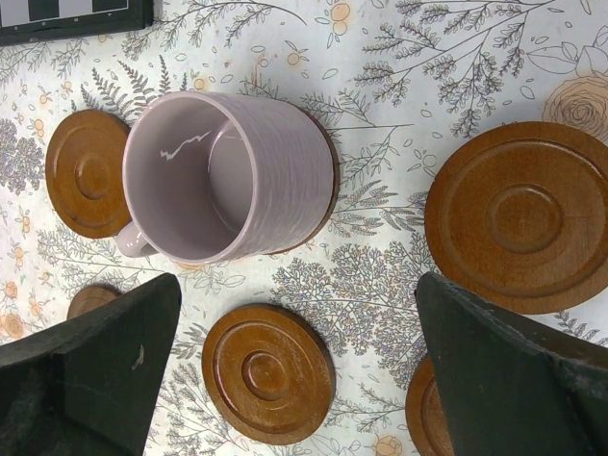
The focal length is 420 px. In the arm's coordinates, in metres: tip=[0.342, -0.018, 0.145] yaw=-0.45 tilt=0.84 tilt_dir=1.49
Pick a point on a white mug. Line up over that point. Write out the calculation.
White mug: at (229, 179)
Going straight down, the gripper lands at: (379, 235)
Error right in the image ≈ -0.109 m
Error up in the image ≈ 0.039 m
Image right, in the arm's axes = (cos(yaw), sin(yaw)) = (cos(-0.45), sin(-0.45)) = (0.900, -0.435)
Image up, in the arm's axes = (-sin(yaw), cos(yaw)) = (0.435, 0.900)
Move = error right * image right + error up * image up = -0.109 * (0.900, -0.435) + 0.039 * (0.435, 0.900) = (-0.081, 0.083) m
New position = tip + move = (0.342, -0.018) + (-0.081, 0.083) = (0.261, 0.065) m
Distance to move = sqrt((-0.081)^2 + 0.083^2) = 0.116 m
Lined up to begin with (within 0.02 m)? 0.116 >= 0.02, so no
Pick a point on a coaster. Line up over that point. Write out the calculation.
Coaster: at (532, 215)
Going straight down, the gripper lands at: (379, 235)
Error right in the image ≈ 0.089 m
Error up in the image ≈ 0.016 m
Image right, in the arm's axes = (cos(yaw), sin(yaw)) = (cos(-0.45), sin(-0.45)) = (0.900, -0.435)
Image up, in the arm's axes = (-sin(yaw), cos(yaw)) = (0.435, 0.900)
Move = error right * image right + error up * image up = 0.089 * (0.900, -0.435) + 0.016 * (0.435, 0.900) = (0.087, -0.024) m
New position = tip + move = (0.342, -0.018) + (0.087, -0.024) = (0.429, -0.042) m
Distance to move = sqrt(0.087^2 + (-0.024)^2) = 0.090 m
Lined up to begin with (within 0.02 m)? 0.090 >= 0.02, so no
